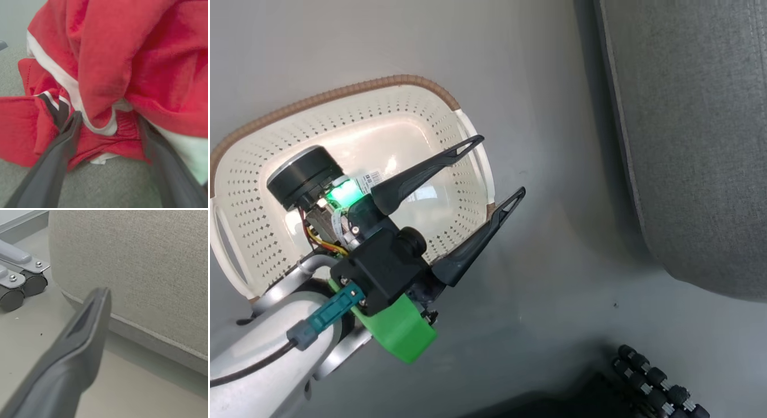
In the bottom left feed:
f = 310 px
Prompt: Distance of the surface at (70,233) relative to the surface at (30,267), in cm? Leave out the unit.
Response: 26.6

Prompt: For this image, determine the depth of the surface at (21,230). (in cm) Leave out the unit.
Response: 87.7

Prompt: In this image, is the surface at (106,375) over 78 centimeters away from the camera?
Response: No

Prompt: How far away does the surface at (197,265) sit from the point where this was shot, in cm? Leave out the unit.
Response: 35.8

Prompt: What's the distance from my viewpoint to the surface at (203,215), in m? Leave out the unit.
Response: 0.342

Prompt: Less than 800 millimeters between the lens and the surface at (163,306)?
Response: Yes

